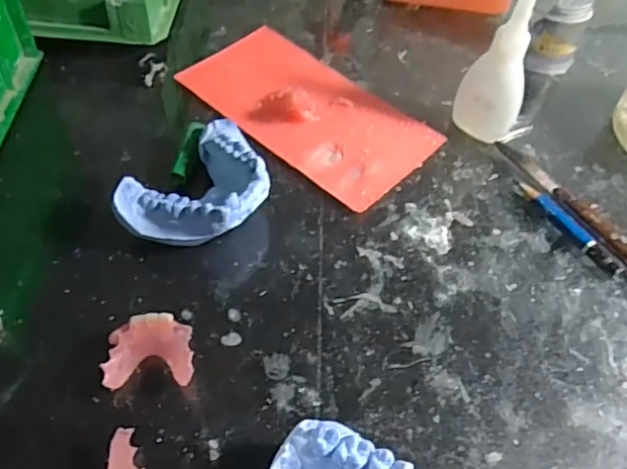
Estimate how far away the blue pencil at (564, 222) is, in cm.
28.7
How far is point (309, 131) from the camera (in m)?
0.324
